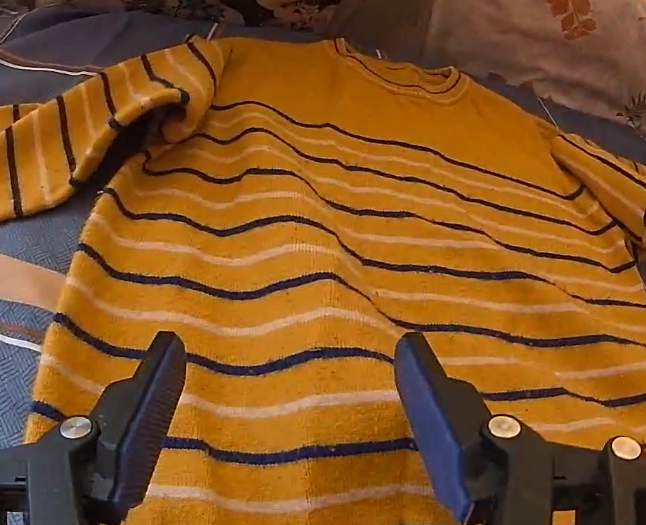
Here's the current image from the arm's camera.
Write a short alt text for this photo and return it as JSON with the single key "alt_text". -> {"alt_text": "A mustard-yellow sweater with dark and pale stripes spread out on patterned fabric, with two dark gripper fingers in the foreground."}
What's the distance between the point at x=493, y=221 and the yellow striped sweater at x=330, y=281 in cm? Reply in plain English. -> roughly 15.5 cm
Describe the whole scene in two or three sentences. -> A mustard-yellow knit sweater with dark navy and pale stripes lies spread out on a bluish-grey patterned cloth, its neckline pointing away from the camera. Beige fabric with a leafy or floral print is visible at the top of the view. Two dark gripper fingers with round metal fasteners reach in from the bottom edge.
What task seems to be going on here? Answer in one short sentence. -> A gripper seems to be about to handle or fold a sweater that is laid out flat.
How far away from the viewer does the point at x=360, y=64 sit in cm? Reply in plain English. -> 37.3 cm from the camera.
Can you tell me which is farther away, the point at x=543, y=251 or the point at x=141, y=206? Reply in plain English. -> It's the point at x=543, y=251.
